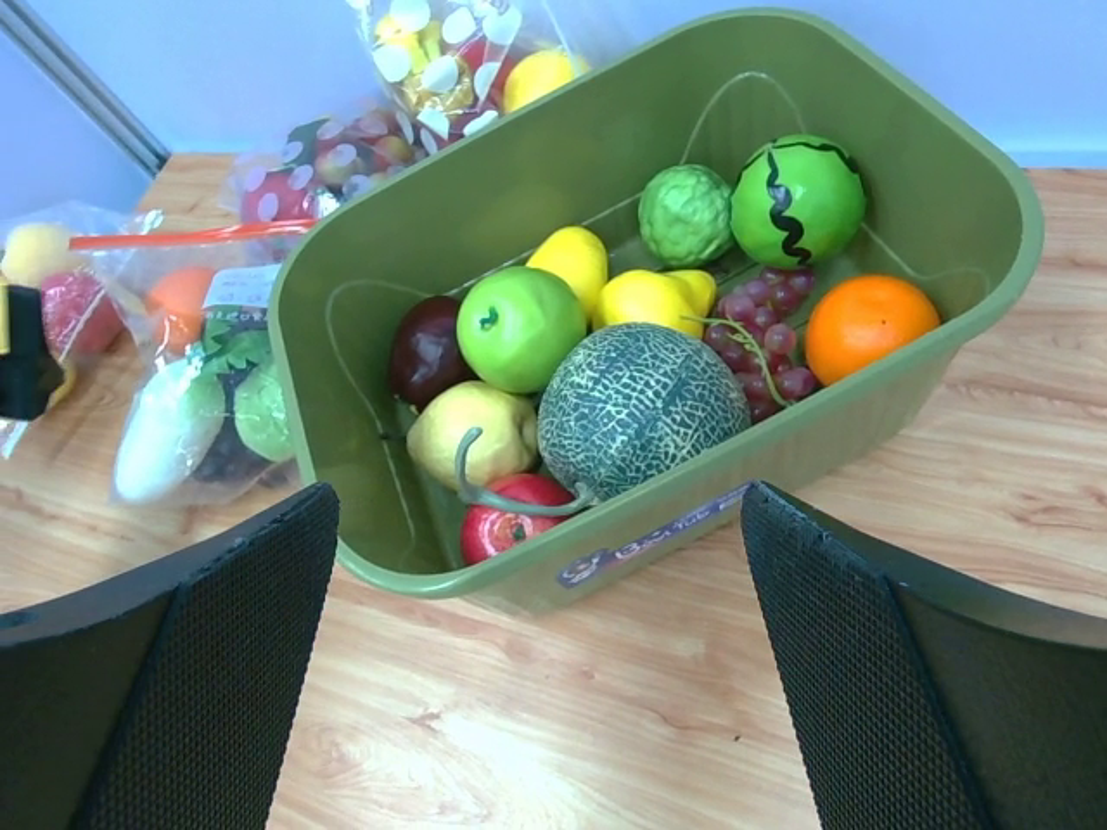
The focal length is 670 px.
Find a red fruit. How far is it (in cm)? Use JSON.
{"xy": [82, 320], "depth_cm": 63.8}
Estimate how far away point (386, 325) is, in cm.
49.1
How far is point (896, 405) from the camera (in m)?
0.36
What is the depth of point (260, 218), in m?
0.58
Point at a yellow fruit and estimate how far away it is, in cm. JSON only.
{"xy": [640, 294], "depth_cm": 43.0}
